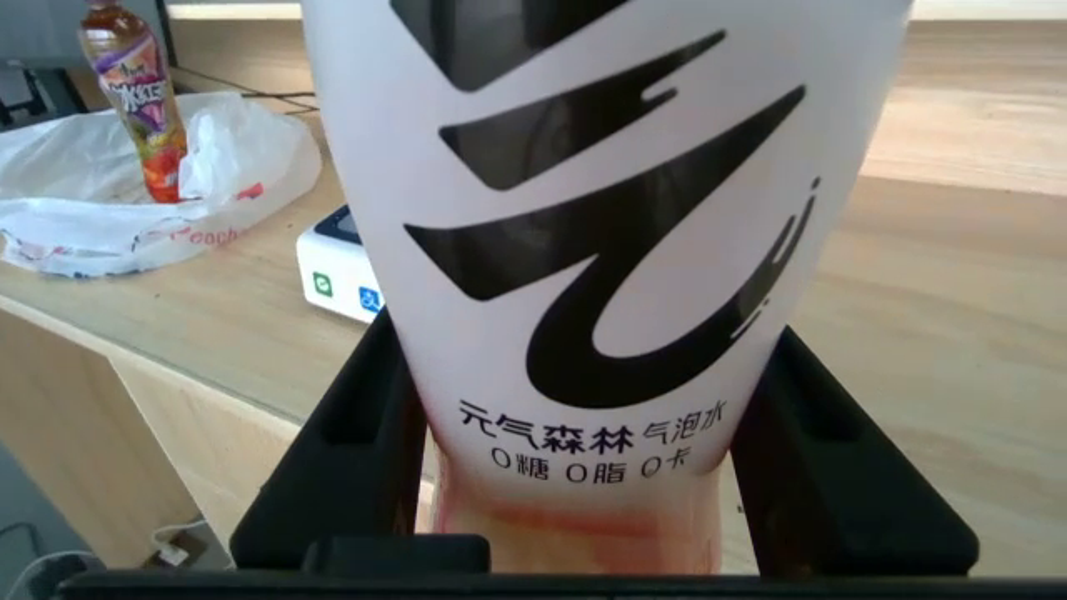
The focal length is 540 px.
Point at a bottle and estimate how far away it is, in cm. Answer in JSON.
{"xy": [120, 44], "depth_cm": 50.4}
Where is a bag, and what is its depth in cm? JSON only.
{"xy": [87, 227], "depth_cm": 45.7}
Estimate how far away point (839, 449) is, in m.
0.075
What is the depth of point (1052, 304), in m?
0.363
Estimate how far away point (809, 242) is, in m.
0.066
